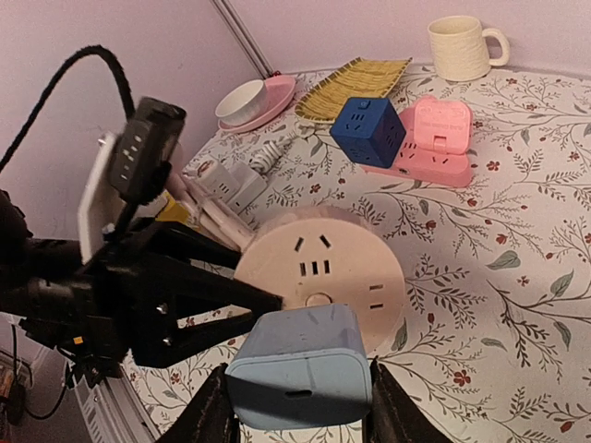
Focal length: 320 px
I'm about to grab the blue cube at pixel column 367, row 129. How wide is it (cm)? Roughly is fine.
8 centimetres.
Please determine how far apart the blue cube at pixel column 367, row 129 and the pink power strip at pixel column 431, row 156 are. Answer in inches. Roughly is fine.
3 inches.
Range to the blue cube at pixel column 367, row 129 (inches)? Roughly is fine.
12 inches.
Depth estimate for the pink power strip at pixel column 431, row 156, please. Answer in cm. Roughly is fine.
32 centimetres.
